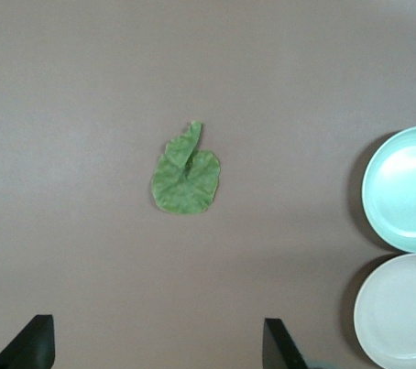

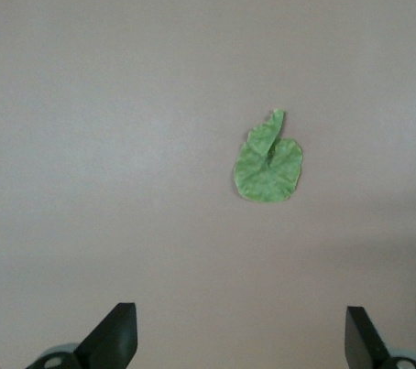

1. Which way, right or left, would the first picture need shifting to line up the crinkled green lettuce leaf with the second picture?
Right
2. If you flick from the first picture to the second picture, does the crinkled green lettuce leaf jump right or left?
Right
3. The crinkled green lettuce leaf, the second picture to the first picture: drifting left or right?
Left
